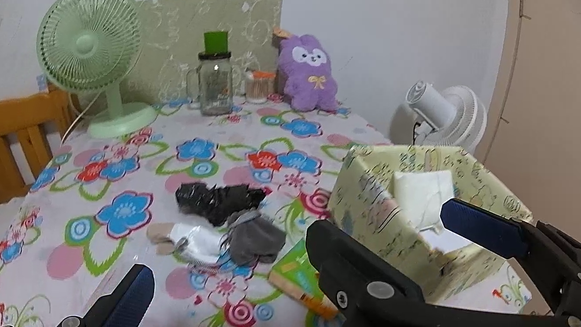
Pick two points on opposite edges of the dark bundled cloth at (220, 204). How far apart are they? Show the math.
Physical span: about 9.2 cm
Edges: (177, 202), (258, 206)
Span in pixels = sqrt((258 - 177)^2 + (206 - 202)^2) = 81 px
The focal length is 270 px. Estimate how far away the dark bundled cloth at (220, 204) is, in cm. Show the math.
Distance = focal length * physical span / span in pixels = 270 * 9.2 / 81 = 30.7 cm
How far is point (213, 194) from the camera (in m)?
0.31
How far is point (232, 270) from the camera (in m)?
0.26
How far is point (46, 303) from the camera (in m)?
0.20
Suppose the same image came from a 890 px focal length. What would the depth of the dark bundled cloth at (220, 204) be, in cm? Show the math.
Distance = focal length * physical span / span in pixels = 890 * 9.2 / 81 = 101.1 cm
